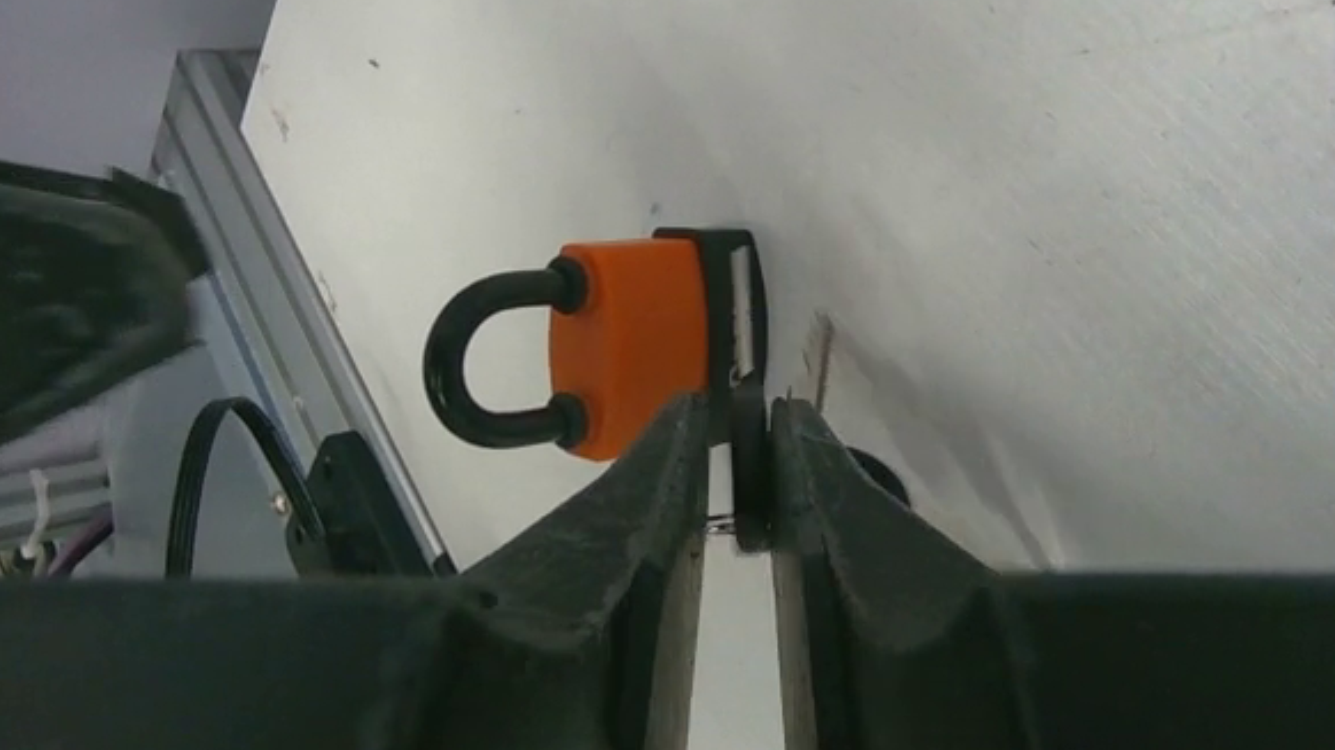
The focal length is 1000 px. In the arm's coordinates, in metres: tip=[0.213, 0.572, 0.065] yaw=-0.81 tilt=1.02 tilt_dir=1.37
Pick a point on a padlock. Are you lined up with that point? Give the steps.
Padlock: at (659, 322)
Spot straight below the gripper: (927, 369)
Error right in the image ≈ -0.042 m
Error up in the image ≈ 0.008 m
Image right, in the arm's axes = (cos(yaw), sin(yaw)) = (cos(-0.81), sin(-0.81)) = (0.689, -0.724)
Image up, in the arm's axes = (-sin(yaw), cos(yaw)) = (0.724, 0.689)
Move = error right × image right + error up × image up = -0.042 × (0.689, -0.724) + 0.008 × (0.724, 0.689) = (-0.023, 0.036) m
Target = tip + move = (0.213, 0.572) + (-0.023, 0.036) = (0.190, 0.608) m
Distance to move = √((-0.023)² + 0.036²) = 0.043 m
Lined up (within 0.02 m)? 0.043 ≥ 0.02, so no
